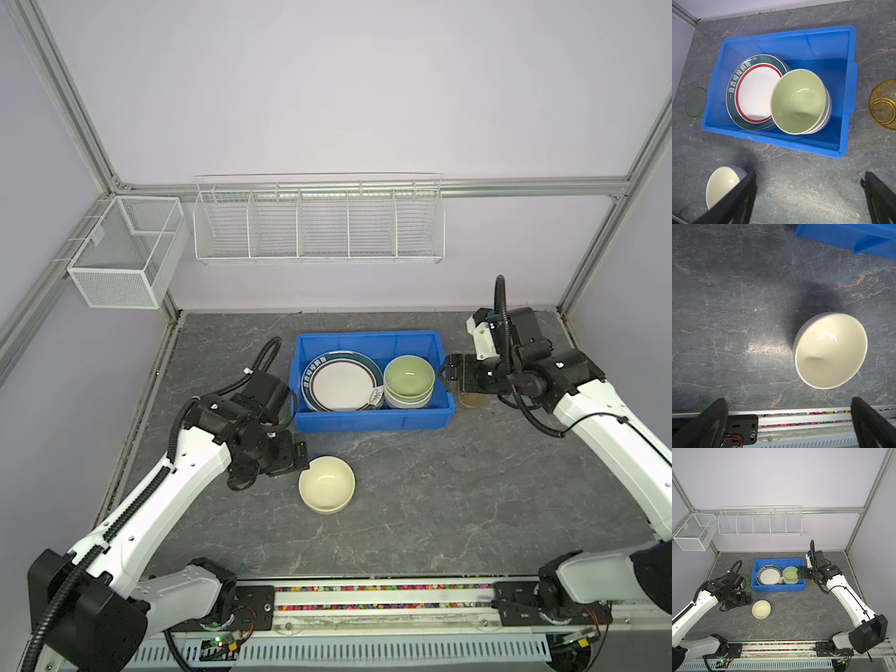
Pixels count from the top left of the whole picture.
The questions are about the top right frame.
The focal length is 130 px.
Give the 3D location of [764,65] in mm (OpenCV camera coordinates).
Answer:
(-50, -127, 379)

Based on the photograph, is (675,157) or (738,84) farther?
(675,157)

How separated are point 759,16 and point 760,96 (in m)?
0.320

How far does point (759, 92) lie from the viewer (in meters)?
0.381

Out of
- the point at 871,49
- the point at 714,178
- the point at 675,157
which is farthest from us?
the point at 675,157

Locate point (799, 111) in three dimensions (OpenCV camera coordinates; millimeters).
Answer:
(36, 0, 278)

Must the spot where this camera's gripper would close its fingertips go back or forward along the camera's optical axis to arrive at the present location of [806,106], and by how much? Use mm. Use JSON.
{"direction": "forward", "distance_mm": 180}

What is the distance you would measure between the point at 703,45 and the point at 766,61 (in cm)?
40.9

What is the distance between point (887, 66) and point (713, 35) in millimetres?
680

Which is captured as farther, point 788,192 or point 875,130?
point 788,192

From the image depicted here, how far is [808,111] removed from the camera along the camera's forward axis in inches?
10.63

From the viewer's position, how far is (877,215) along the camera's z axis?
0.070 m

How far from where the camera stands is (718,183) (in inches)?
15.76

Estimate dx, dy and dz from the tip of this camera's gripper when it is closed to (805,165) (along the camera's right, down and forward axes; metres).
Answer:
(0.039, 0.082, 0.232)

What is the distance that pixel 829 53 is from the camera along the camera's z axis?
0.308 meters

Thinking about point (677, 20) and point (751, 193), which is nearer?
point (751, 193)

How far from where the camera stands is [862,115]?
0.902 ft

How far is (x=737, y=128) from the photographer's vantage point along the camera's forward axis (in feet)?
1.221

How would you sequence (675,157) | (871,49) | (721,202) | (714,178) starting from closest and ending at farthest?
(721,202)
(871,49)
(714,178)
(675,157)

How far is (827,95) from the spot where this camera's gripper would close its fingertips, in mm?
152

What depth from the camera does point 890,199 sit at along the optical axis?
58 millimetres

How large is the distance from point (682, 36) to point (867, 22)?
2.511 feet

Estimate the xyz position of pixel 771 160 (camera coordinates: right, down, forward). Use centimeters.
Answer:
(-3.0, 12.9, 37.6)

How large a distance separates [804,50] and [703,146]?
462 millimetres

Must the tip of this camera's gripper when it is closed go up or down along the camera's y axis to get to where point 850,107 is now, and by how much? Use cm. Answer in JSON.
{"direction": "up", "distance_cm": 5.5}

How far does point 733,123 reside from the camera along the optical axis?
1.433 ft

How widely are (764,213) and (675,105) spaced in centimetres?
55.5
